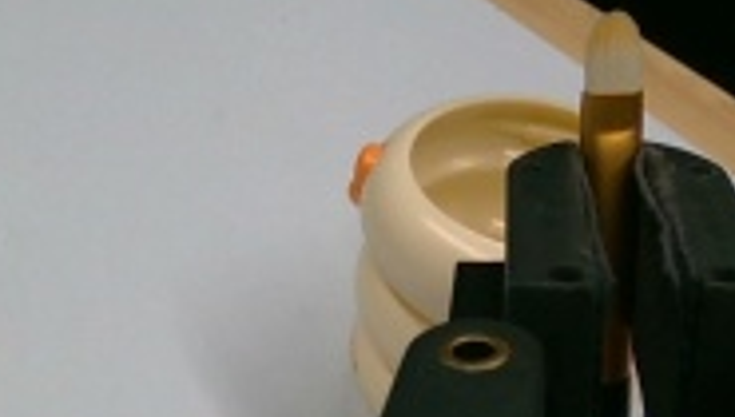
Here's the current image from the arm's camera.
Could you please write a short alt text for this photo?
A brush held upright in a black gripper beside a glossy cream container.
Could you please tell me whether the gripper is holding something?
Yes, it is.
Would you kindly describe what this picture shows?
A black gripper holds a brush with pale bristles and a gold-coloured band in front of a rounded cream container with an orange bump on its side, on a light grey surface.
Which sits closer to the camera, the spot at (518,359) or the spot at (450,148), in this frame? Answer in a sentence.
The spot at (518,359) is the nearer one.
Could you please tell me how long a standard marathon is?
About 42.2 kilometres
